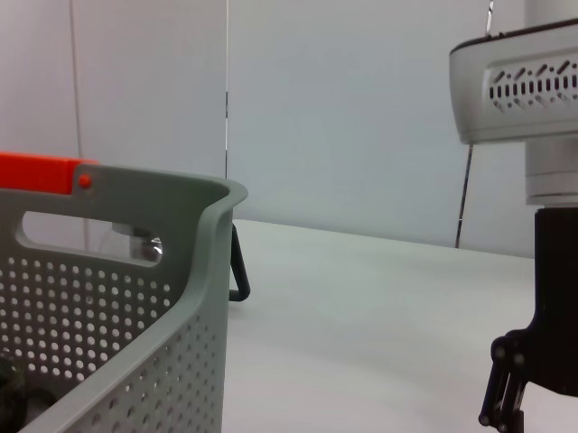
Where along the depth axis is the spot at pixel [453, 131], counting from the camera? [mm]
Approx. 797 millimetres
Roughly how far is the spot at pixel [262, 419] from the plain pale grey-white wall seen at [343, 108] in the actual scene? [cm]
Approx. 54.5 centimetres
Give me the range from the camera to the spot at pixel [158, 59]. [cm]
Approx. 83.2 centimetres
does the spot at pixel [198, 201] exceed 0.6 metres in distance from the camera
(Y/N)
N
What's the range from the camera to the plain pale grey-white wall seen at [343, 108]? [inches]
Approx. 33.2 inches
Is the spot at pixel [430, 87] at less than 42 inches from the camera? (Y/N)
Y
